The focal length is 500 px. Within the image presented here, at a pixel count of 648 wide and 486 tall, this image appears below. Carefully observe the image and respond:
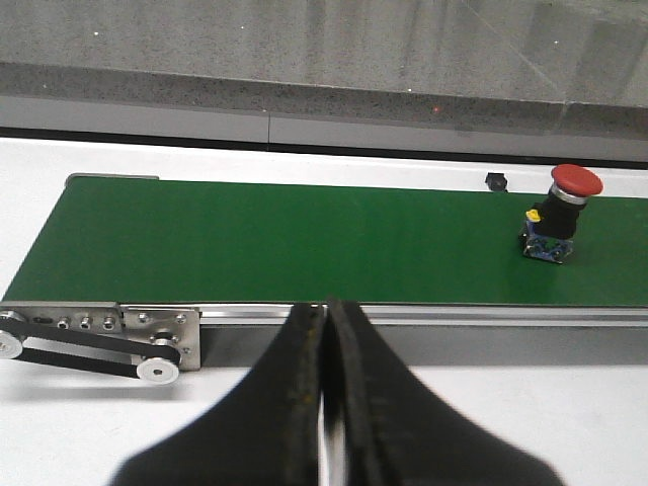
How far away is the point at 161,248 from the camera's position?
38.4 centimetres

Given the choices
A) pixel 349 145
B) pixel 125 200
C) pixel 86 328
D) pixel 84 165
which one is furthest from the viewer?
pixel 349 145

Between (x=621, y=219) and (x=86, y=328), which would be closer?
(x=86, y=328)

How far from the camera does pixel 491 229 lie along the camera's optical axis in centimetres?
44.4

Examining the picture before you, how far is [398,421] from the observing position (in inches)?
2.68

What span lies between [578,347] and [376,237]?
203mm

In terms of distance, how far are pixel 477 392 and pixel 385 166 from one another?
33.2 cm

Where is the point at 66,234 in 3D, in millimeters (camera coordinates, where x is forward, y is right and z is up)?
(387, -200, -11)

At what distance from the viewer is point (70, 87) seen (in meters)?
0.584

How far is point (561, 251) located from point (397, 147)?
0.298 meters

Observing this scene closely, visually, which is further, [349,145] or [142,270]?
[349,145]

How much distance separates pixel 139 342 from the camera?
33.6 centimetres

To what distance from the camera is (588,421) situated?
38.0 cm

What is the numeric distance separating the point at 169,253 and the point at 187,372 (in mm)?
91

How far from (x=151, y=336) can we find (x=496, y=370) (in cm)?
27.3

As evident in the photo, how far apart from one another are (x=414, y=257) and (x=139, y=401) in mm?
233

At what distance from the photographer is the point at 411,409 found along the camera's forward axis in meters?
0.072

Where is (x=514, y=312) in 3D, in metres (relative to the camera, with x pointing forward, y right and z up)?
(0.374, 0.142, -0.069)

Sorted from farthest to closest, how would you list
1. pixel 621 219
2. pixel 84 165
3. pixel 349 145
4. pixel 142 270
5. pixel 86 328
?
pixel 349 145, pixel 84 165, pixel 621 219, pixel 142 270, pixel 86 328

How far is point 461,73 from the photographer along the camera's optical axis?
0.672 m

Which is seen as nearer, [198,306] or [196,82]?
[198,306]

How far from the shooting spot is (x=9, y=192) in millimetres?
527

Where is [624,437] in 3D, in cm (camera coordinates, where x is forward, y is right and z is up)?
(37.1, 22.2, -16.1)
